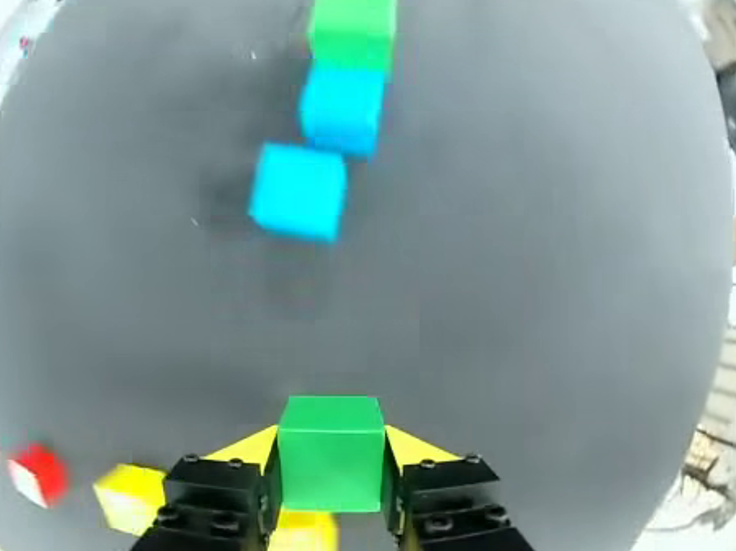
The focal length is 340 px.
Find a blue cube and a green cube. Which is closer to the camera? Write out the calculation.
Blue cube: pixel (299, 183), depth ~ 12.3 cm
Green cube: pixel (353, 12), depth ~ 9.0 cm
Comparison: 9.0 < 12.3
Closer to the camera: green cube
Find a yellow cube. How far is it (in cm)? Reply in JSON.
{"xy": [128, 493], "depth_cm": 13.4}
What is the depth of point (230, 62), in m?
0.154
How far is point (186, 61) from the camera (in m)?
0.155
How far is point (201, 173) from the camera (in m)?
0.156
